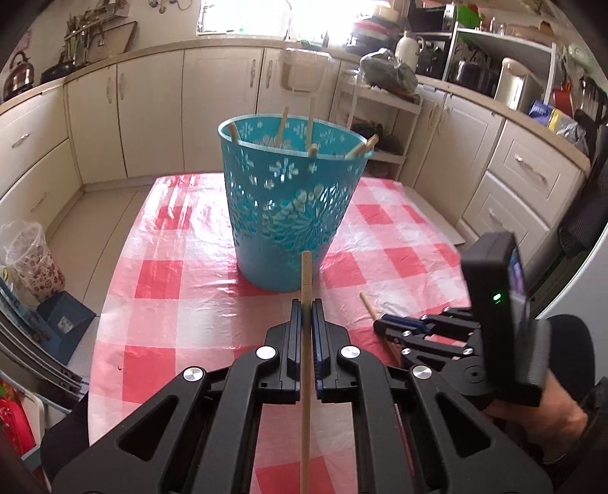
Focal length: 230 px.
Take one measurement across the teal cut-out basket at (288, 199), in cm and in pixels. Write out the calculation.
True span ≈ 10.7 cm
Edge pixels: (228, 208), (352, 192)
Span in pixels = √((352 - 228)² + (208 - 192)²) = 125 px
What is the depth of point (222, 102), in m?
0.903
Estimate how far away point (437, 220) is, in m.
0.783
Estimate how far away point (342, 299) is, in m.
0.257
